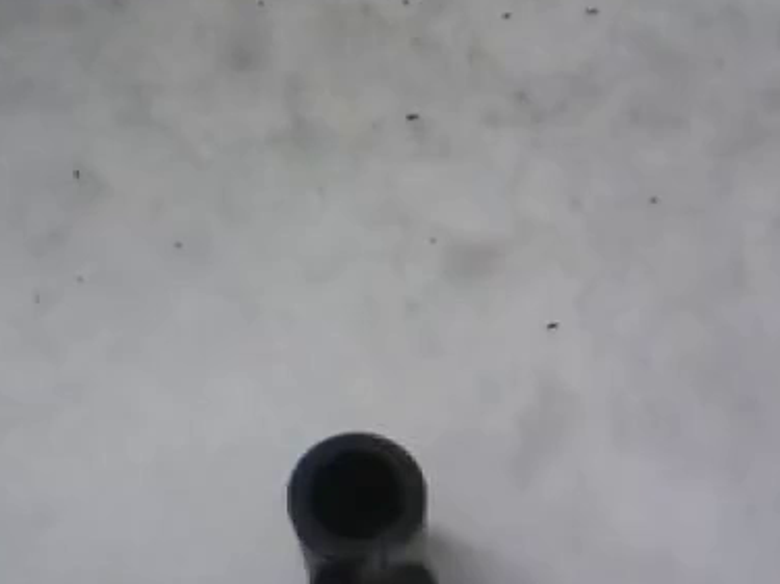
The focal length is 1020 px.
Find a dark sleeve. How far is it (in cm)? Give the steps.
Location: (356, 493)
Edges: (290, 518), (422, 474)
Size in pixels = sqrt((422 - 290)^2 + (518 - 474)^2) = 139 px
True size ≈ 1.8 cm
Distance from the camera = focal length * true size / size in pixels = 1020 * 1.8 / 139 = 13.2 cm
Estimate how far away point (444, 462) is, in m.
0.163
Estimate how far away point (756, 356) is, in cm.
17.0
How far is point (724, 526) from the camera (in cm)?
15.6
